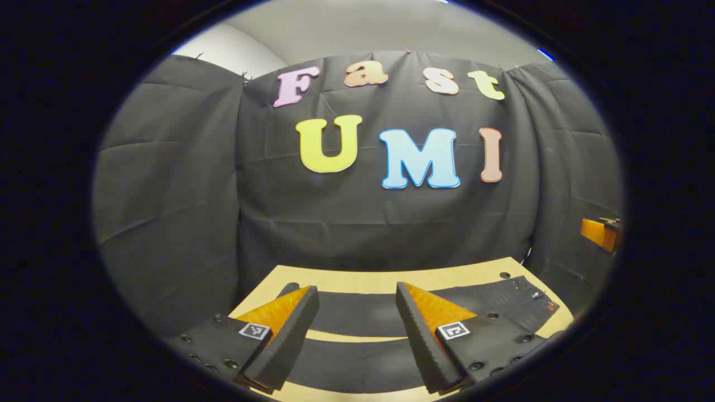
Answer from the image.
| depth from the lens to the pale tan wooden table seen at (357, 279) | 65.5 centimetres |
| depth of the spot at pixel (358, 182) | 96.3 centimetres |
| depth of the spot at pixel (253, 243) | 110.7 centimetres |
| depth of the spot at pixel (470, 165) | 85.0 centimetres |
